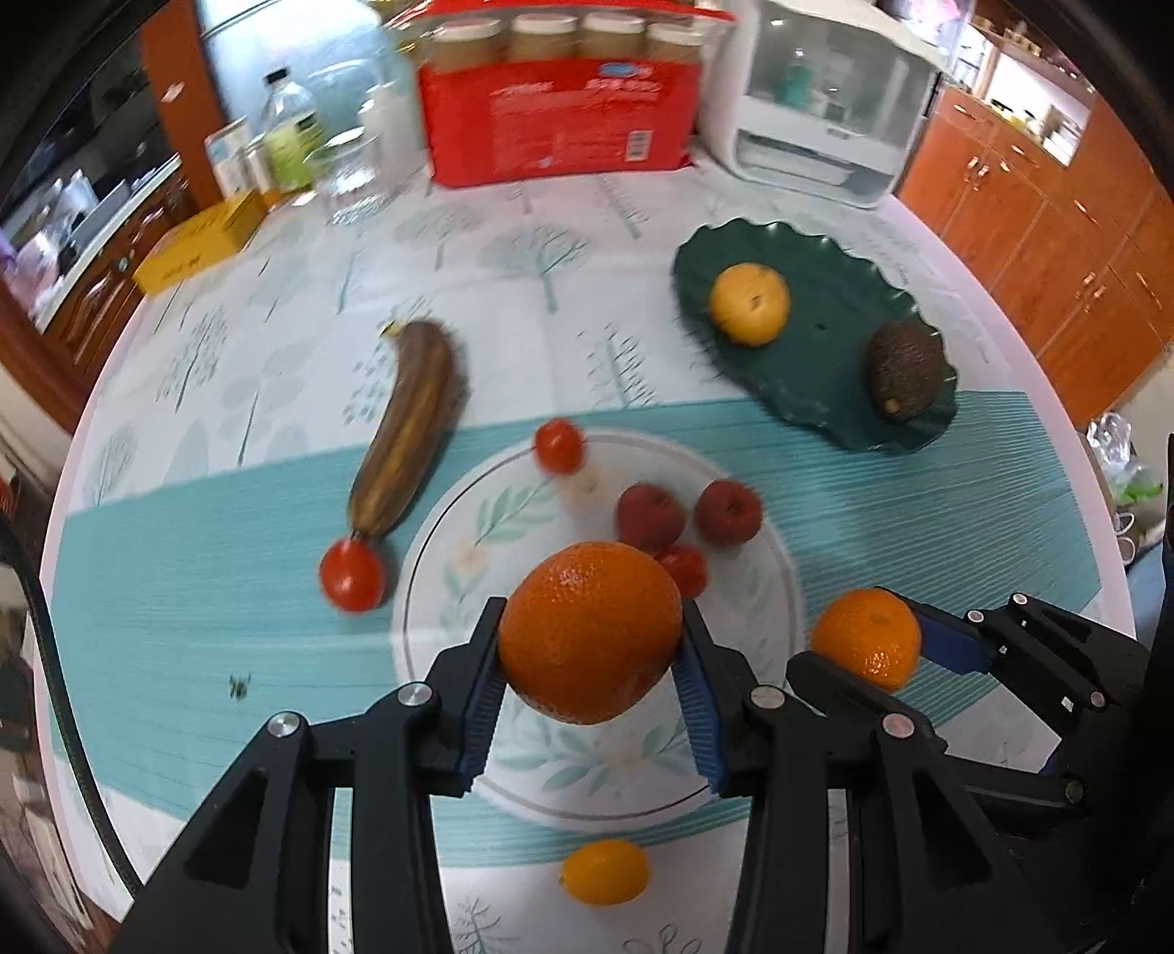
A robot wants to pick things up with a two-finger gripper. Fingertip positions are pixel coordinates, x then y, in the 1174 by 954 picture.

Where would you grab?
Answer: [[679, 489], [763, 557]]

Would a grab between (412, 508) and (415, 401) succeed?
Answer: No

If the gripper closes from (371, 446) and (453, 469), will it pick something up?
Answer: Yes

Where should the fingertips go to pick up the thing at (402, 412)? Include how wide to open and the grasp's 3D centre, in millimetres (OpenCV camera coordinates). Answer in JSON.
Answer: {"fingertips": [[360, 446], [472, 456]], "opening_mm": 69, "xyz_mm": [-93, -25, 233]}

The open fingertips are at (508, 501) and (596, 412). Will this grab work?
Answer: Yes

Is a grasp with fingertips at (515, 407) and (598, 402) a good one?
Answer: No

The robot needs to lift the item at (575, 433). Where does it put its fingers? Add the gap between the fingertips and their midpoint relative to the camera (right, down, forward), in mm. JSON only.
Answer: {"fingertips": [[514, 458], [602, 455]], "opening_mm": 47, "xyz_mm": [-13, -21, 236]}

